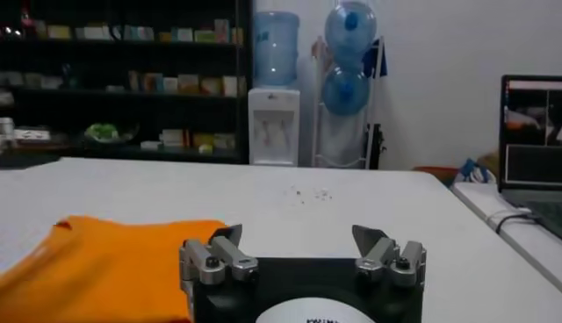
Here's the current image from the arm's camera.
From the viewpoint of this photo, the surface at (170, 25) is 73.8 inches away.
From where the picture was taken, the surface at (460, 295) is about 14.0 inches away.
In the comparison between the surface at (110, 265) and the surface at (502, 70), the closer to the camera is the surface at (110, 265).
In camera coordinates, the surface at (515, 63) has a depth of 70.3 inches.
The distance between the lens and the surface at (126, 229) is 17.7 inches.
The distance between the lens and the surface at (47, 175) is 26.6 inches.
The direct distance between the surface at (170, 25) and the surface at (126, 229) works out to 71.4 inches.
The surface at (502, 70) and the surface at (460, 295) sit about 78.6 inches from each other.
